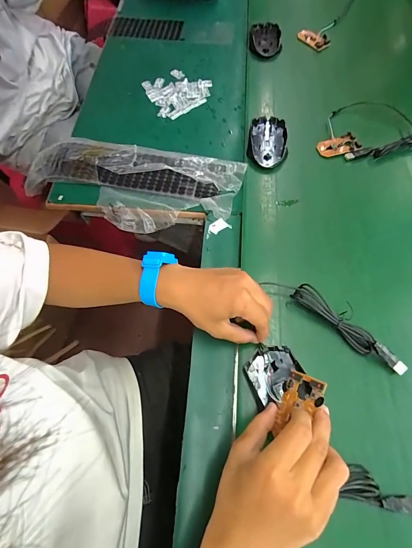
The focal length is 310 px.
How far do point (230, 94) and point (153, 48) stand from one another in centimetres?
21.8

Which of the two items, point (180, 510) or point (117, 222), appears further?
point (117, 222)

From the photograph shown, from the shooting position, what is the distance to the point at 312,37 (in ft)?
2.166

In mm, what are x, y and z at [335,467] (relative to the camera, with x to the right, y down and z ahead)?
(103, 153, 245)

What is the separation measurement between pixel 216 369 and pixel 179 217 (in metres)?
0.232

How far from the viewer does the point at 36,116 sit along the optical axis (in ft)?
2.426

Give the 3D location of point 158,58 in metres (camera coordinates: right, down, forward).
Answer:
(-0.096, -0.437, 0.630)

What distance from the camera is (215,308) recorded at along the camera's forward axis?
322 mm

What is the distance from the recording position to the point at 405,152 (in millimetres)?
523

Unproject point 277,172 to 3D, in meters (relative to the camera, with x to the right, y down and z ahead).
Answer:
(0.116, -0.165, 0.506)

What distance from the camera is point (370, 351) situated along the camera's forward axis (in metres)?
0.377

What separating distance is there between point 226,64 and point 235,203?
0.363 metres

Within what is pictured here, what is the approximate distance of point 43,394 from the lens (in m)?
0.372

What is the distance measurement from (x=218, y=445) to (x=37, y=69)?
2.774 ft

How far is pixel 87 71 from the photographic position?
0.779 metres

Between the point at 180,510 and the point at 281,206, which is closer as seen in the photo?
the point at 180,510

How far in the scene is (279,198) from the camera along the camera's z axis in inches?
19.04

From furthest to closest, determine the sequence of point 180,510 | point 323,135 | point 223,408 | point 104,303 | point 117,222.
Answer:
point 323,135
point 117,222
point 104,303
point 223,408
point 180,510

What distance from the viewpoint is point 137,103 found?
1.891ft

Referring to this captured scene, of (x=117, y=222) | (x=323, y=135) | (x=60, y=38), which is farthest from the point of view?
(x=60, y=38)

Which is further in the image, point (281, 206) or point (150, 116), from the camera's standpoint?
point (150, 116)

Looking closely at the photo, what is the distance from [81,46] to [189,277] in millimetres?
744

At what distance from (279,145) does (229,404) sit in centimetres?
41.7
